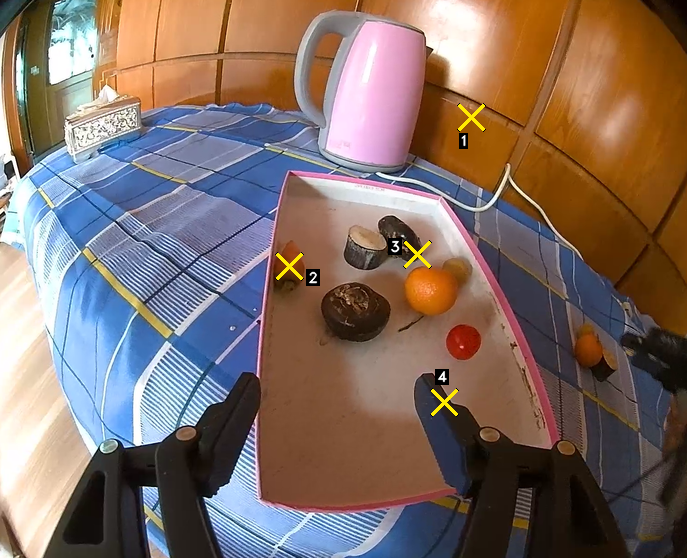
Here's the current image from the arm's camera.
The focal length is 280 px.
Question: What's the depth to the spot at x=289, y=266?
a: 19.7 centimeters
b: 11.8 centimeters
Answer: a

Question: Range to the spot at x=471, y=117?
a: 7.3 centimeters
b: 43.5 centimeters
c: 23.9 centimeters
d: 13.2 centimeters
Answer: b

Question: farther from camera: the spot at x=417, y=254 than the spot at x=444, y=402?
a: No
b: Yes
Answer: b

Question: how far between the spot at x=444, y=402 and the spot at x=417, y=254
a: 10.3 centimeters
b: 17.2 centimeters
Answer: b

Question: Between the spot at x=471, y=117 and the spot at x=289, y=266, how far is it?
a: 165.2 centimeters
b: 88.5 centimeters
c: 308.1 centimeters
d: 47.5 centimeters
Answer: d

